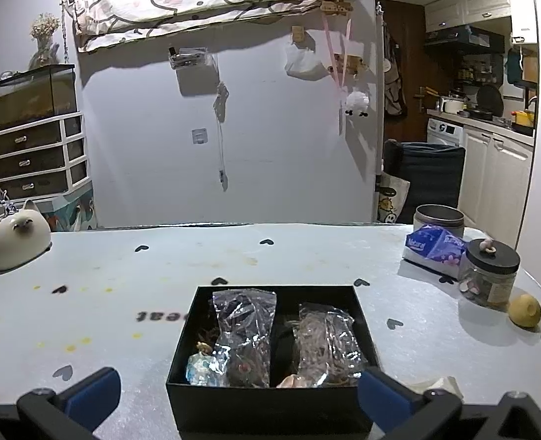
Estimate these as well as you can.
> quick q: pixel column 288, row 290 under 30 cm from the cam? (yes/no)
No
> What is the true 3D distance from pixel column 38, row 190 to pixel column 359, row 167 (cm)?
Around 120.8 cm, point to point.
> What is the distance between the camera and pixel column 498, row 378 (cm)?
36.0 cm or so.
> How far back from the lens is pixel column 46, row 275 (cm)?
I'd estimate 62.2 cm.
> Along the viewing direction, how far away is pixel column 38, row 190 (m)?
That's 1.160 m.
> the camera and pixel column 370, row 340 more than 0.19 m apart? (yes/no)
Yes
